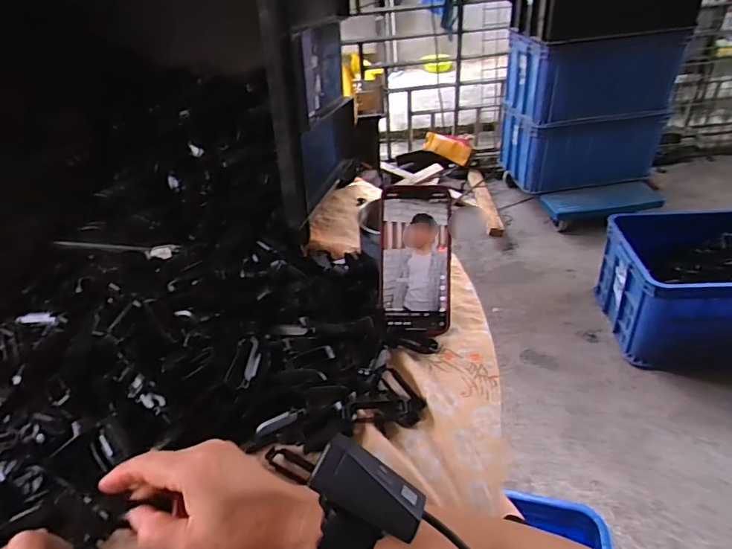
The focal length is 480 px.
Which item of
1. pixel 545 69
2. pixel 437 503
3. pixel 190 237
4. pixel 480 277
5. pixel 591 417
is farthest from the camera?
pixel 480 277

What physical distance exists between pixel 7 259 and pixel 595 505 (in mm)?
1341

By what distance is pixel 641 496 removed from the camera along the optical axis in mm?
1236

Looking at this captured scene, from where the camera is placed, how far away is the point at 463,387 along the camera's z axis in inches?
18.59

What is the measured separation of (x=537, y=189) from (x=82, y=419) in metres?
2.181

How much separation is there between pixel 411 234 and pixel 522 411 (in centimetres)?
118.1

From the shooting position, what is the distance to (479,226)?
215.2 centimetres

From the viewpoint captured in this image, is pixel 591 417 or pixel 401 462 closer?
pixel 401 462

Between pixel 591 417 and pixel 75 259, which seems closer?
pixel 75 259

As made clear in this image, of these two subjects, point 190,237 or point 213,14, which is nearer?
point 190,237

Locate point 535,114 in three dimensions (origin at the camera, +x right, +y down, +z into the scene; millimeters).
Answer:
(722, -678, 2035)

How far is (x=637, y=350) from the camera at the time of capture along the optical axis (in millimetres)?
1602

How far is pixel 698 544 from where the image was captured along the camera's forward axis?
1.131 metres

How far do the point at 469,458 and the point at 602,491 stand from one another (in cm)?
107.3

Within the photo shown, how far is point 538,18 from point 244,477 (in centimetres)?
206.1

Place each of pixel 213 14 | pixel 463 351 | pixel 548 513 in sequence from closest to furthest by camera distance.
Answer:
pixel 463 351 → pixel 213 14 → pixel 548 513

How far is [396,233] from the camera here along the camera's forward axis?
526 millimetres

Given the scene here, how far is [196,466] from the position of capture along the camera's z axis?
30.4 centimetres

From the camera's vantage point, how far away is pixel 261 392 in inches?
17.05

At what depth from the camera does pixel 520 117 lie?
218.2 centimetres

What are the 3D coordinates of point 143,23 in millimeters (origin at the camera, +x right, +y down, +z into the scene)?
(-346, -392, 748)

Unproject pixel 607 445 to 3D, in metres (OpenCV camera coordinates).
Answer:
(0.668, 0.474, 1.326)

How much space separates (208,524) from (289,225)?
34.2 cm
